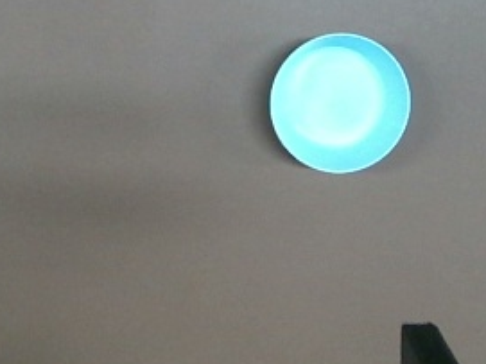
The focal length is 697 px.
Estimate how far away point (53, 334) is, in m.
0.654
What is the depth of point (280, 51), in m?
0.631
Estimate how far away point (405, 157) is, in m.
0.643
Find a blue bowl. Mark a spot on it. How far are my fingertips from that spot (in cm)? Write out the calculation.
Where the fingertips would meet: pixel (197, 337), depth ≈ 16.4 cm
Blue bowl: pixel (341, 103), depth ≈ 63.0 cm
Ahead = object depth − fingertip depth = 63.0 − 16.4 = 46.6 cm
Right of the fingertips ≈ 10.0 cm
Down from the fingertips ≈ -4.4 cm
Total distance = √(ahead² + right² + down²) = √(46.6² + 10.0² + (-4.4)²) = 47.9 cm
